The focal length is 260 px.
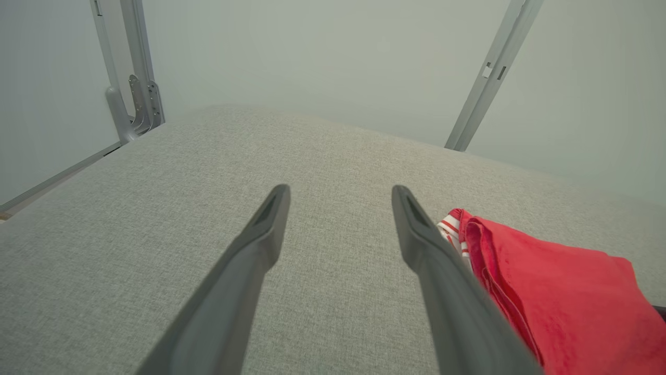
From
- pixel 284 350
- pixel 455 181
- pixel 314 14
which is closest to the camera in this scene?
pixel 284 350

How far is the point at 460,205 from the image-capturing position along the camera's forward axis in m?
0.303

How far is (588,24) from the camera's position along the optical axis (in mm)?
487

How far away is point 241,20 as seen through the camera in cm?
58.7

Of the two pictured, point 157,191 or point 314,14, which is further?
point 314,14

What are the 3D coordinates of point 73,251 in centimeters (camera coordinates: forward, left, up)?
(18.2, 19.8, -5.5)

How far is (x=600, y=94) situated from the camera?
1.838 ft

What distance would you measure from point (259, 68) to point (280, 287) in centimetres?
60.6

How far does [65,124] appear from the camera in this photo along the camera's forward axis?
552 mm

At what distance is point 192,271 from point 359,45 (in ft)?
1.891

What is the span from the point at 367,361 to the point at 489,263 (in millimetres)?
133

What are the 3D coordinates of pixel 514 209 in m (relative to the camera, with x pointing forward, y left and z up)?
(0.318, -0.230, -0.038)

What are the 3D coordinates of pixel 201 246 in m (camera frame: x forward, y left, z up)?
(0.205, 0.108, -0.055)

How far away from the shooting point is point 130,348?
0.145 metres

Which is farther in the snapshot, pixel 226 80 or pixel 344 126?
pixel 226 80

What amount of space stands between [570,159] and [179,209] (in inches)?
35.43

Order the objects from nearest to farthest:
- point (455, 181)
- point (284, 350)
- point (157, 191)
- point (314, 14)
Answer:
point (284, 350) < point (157, 191) < point (455, 181) < point (314, 14)

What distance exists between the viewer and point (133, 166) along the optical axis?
0.271 metres

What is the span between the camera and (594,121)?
0.598 meters

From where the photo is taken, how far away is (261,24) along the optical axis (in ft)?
1.923

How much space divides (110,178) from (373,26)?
558 millimetres

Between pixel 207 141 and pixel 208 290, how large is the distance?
30.5cm
